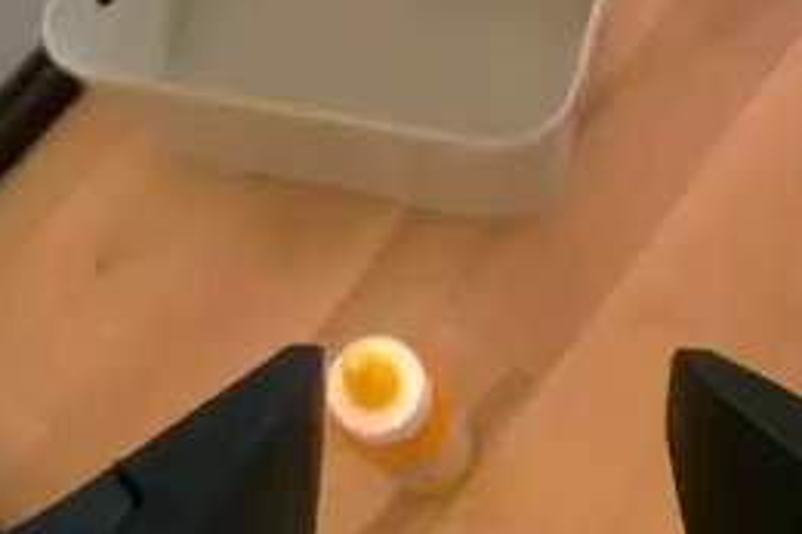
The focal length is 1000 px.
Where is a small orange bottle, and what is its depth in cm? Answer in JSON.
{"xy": [396, 412], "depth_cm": 26.7}
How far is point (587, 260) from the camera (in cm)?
37.7
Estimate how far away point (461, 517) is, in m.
0.35
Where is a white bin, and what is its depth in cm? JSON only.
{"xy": [340, 35], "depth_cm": 43.2}
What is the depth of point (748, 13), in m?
0.41
